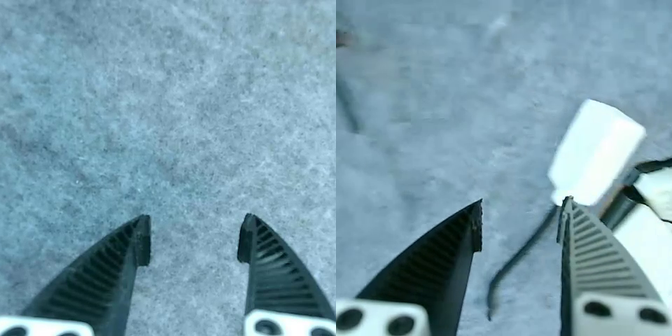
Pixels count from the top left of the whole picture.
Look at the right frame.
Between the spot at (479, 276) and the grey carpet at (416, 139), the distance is 11.1 centimetres.
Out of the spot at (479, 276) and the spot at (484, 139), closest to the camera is the spot at (484, 139).
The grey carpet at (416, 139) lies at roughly 14.9 centimetres from the camera.
